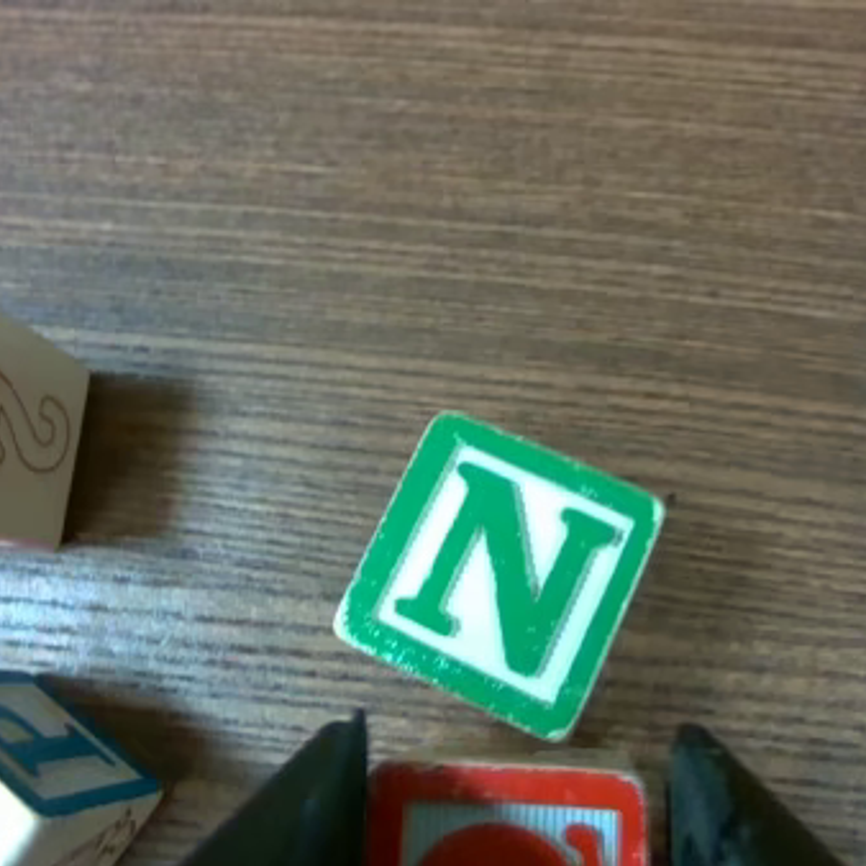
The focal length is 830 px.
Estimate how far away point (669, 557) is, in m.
0.12
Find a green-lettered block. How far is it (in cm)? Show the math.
Location: (493, 585)
Edges: (445, 687), (559, 455)
Apparent span = √((559 − 445)² + (687 − 455)²) = 258 px
Physical span ≈ 3.0 cm
Depth = focal length × physical span ÷ apparent span = 830 × 3.0 ÷ 258 = 9.7 cm
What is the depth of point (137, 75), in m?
0.16
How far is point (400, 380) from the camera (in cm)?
13.6
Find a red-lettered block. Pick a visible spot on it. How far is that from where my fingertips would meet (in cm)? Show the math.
Where the fingertips would meet: at (515, 764), depth ≈ 9.5 cm
Red-lettered block: at (506, 844), depth ≈ 8.4 cm
Ahead = object depth − fingertip depth = 8.4 − 9.5 = -1.1 cm
Right of the fingertips ≈ -0.1 cm
Down from the fingertips ≈ 0.4 cm
Total distance = √(ahead² + right² + down²) = √((-1.1)² + (-0.1)² + 0.4²) = 1.2 cm
